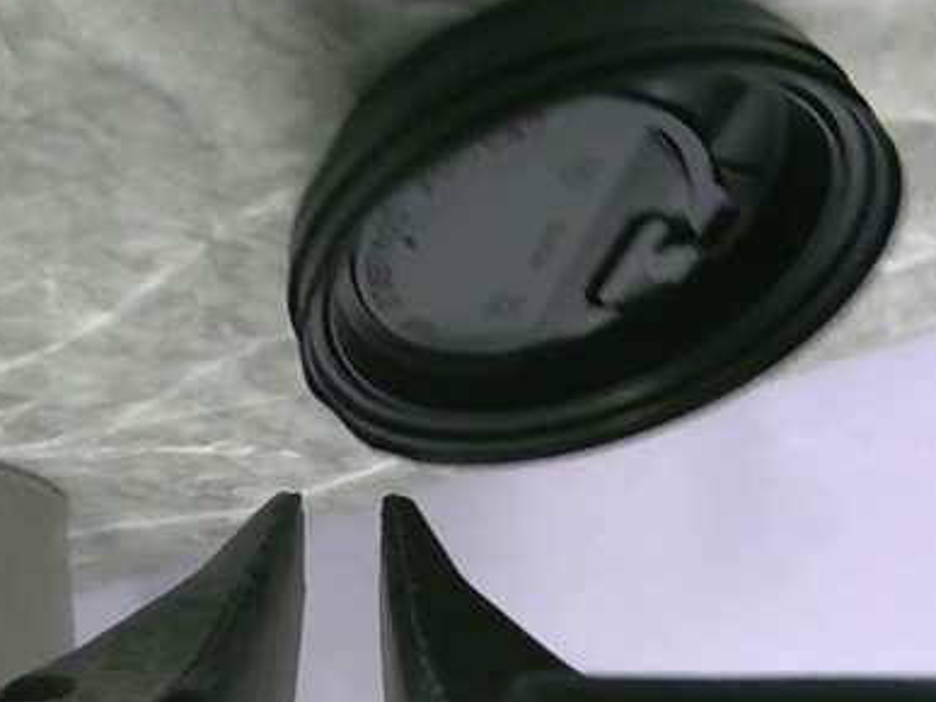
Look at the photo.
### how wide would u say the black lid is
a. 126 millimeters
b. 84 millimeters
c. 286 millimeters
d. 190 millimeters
b

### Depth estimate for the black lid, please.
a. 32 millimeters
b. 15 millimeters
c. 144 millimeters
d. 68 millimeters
c

